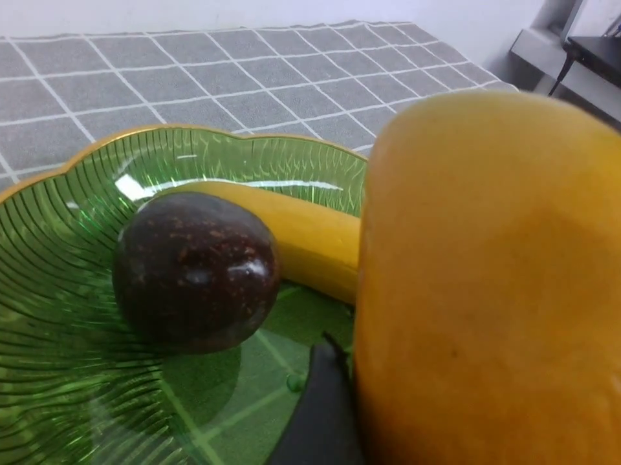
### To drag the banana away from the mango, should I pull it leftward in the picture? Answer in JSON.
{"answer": "yes"}

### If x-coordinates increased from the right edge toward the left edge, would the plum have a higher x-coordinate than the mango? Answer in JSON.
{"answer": "yes"}

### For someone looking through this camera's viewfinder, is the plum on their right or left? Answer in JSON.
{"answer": "left"}

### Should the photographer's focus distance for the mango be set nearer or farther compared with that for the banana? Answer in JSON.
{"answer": "nearer"}

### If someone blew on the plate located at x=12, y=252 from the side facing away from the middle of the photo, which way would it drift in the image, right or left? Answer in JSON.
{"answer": "right"}

